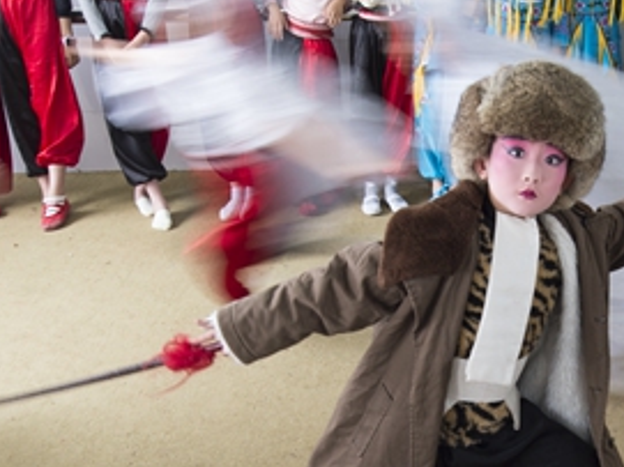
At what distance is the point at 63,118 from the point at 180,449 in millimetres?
2164

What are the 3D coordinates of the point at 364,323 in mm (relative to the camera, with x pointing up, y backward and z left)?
(-146, -1778, -91)

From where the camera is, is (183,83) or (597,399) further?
(183,83)

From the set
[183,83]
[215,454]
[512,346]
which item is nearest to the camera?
[512,346]

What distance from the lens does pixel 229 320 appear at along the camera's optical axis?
5.92ft

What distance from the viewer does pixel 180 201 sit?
4.81 meters

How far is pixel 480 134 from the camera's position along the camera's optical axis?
1723mm

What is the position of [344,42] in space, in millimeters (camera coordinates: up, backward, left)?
(797, -4702, -157)

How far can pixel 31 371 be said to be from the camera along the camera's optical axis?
3407 millimetres

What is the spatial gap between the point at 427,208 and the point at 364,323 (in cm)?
24

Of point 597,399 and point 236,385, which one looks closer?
point 597,399

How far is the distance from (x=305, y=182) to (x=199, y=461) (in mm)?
1005

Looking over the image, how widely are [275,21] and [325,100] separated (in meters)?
0.50

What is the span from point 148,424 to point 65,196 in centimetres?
200

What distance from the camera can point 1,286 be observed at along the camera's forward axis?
4064 mm

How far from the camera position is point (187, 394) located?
124 inches

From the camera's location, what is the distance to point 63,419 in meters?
3.10

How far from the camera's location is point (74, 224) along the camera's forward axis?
4615mm

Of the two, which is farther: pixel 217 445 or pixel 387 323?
pixel 217 445

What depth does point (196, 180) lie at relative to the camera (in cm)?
502

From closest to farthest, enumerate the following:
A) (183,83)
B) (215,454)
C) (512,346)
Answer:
(512,346) < (215,454) < (183,83)

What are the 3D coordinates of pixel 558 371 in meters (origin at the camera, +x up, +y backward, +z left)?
(-0.23, -1.79, -0.41)

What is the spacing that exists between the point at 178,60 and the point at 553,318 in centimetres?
253
